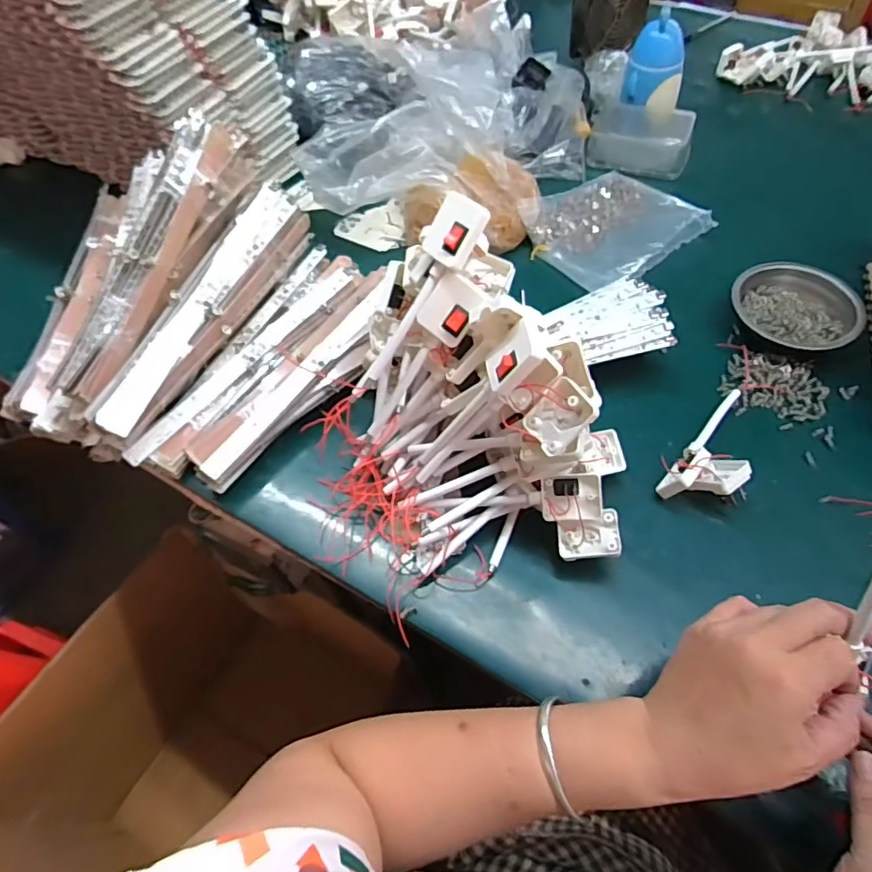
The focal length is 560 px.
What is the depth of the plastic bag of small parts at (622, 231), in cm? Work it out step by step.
Edge pixels: (537, 257), (684, 201)
Actual span: about 20.2 cm
Apparent span = sqrt((684 - 537)^2 + (257 - 201)^2) = 157 px
Distance from the camera = focal length * actual span / apparent span = 560 * 20.2 / 157 = 72.1 cm
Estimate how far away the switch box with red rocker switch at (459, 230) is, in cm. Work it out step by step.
Edge pixels: (475, 201), (436, 262)
Actual span: about 5.2 cm
Apparent span = sqrt((475 - 436)^2 + (262 - 201)^2) = 72 px
Distance from the camera = focal length * actual span / apparent span = 560 * 5.2 / 72 = 40.4 cm
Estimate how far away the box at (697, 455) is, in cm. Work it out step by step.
Edge pixels: (741, 389), (658, 495)
Actual span: about 12.5 cm
Apparent span = sqrt((741 - 658)^2 + (495 - 389)^2) = 135 px
Distance from the camera = focal length * actual span / apparent span = 560 * 12.5 / 135 = 51.9 cm
